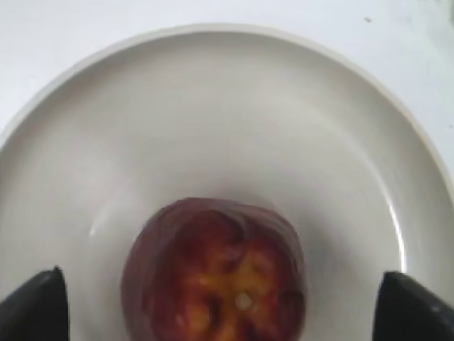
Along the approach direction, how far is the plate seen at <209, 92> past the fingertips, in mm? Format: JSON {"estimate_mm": 155}
